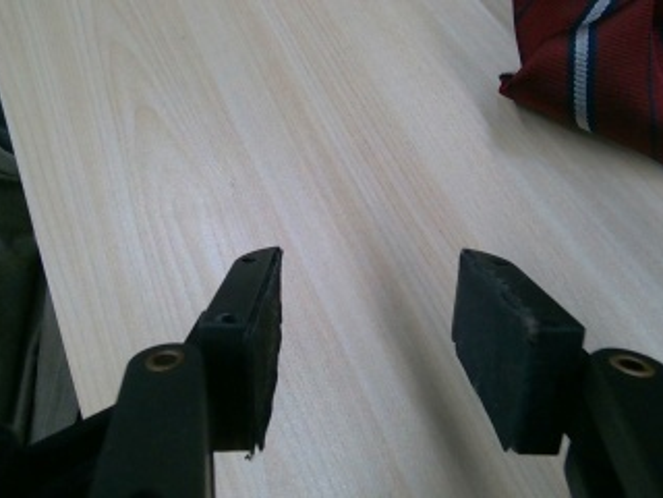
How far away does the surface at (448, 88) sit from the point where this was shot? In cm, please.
Its depth is about 17.0 cm.
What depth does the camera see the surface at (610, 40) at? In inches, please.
I'd say 5.1 in.
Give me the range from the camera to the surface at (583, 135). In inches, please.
Roughly 6.1 in from the viewpoint.
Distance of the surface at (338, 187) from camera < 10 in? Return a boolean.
True
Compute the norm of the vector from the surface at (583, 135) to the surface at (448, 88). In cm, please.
Around 5.0 cm.
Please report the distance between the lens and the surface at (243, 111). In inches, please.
Looks like 7.4 in.
